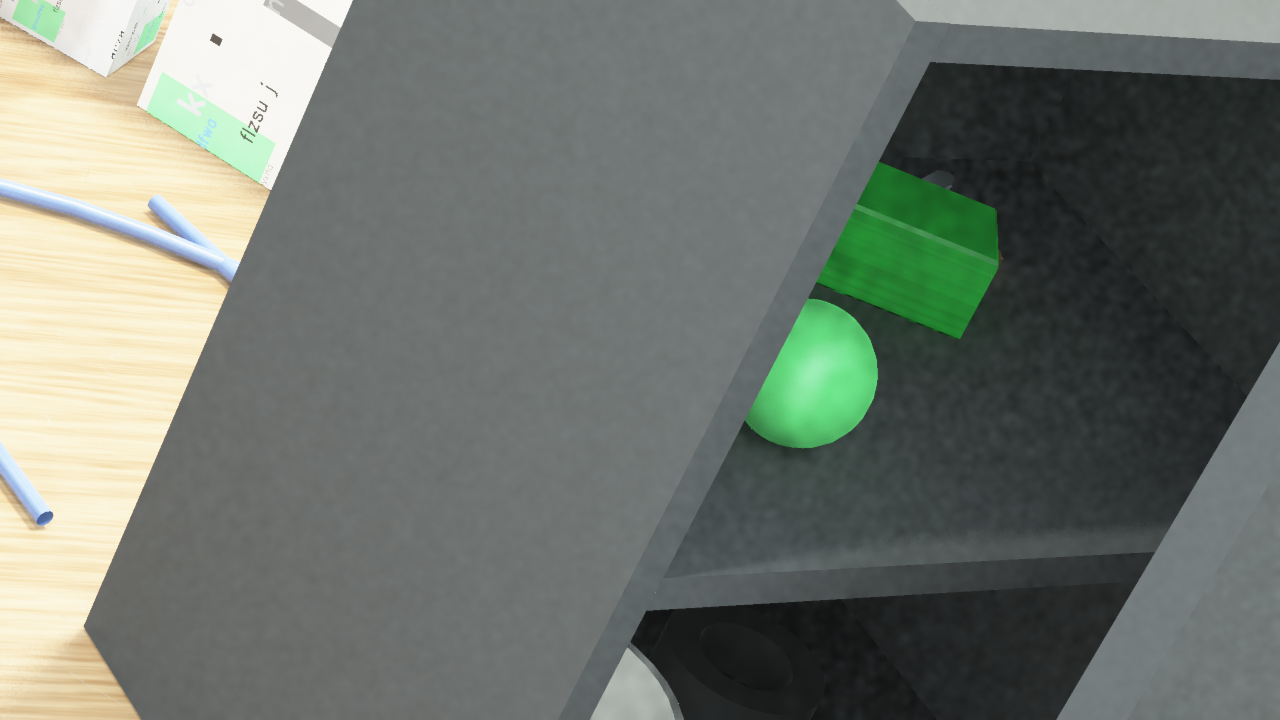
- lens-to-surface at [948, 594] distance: 1.34 meters
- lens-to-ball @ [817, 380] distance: 1.08 meters
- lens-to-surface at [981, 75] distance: 1.27 meters
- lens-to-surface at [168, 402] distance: 1.34 meters
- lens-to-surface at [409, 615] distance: 1.09 meters
